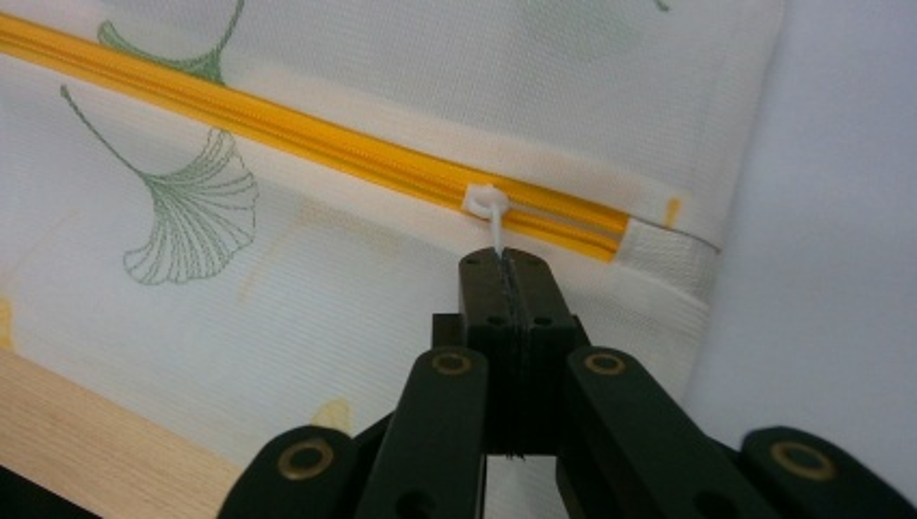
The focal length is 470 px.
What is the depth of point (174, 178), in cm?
15.4
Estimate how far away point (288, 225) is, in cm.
14.6
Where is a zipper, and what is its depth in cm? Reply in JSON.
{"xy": [554, 217], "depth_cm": 11.5}
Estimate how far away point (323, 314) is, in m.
0.14
